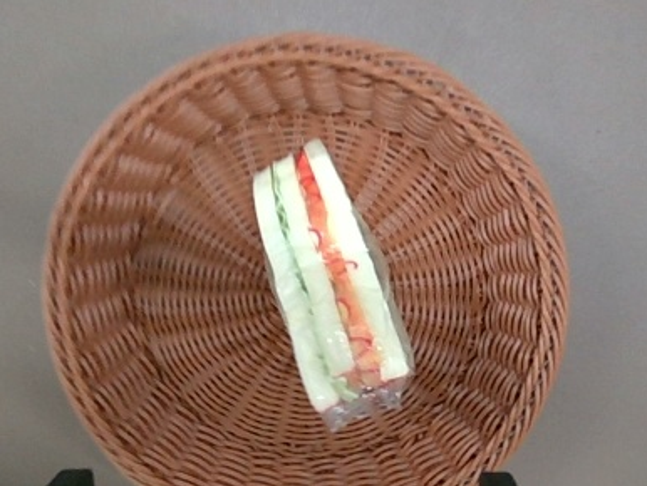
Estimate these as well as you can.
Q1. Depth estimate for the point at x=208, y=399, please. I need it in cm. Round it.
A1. Depth: 41 centimeters.

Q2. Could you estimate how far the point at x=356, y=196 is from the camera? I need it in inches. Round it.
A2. It's roughly 15 inches from the lens.

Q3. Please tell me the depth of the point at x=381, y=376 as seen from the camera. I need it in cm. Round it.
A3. The point at x=381, y=376 sits about 29 centimeters away.

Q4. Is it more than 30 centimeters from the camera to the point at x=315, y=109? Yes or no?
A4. Yes.

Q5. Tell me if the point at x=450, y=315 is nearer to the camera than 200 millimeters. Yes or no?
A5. No.

